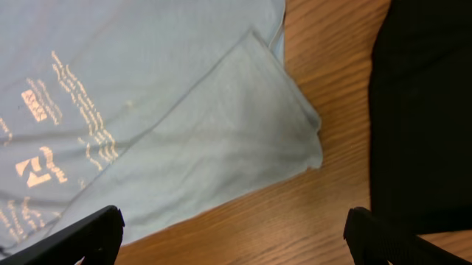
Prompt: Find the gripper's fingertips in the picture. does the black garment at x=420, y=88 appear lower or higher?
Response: Higher

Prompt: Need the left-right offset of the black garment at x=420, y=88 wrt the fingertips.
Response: Right by 173 millimeters

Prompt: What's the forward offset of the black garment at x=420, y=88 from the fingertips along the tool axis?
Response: 147 millimeters

